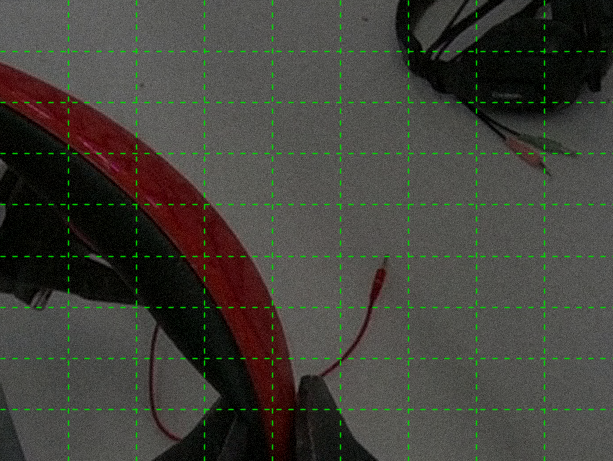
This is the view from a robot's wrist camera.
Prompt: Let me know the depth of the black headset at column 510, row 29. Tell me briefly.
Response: 21.3 inches from the camera.

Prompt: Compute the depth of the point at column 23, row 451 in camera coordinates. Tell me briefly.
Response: About 19.3 inches.

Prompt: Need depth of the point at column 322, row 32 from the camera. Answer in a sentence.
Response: The point at column 322, row 32 sits about 26.4 inches away.

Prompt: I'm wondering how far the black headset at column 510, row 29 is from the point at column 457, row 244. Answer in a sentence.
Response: It's about 6.5 inches.

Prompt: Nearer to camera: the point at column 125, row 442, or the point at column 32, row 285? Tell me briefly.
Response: The point at column 32, row 285.

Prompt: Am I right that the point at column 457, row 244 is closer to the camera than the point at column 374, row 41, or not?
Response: Yes.

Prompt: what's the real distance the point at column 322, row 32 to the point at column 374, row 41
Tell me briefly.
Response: Roughly 2.0 inches in a straight line.

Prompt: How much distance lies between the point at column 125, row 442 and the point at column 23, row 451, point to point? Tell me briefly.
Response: Somewhere around 3.0 inches.

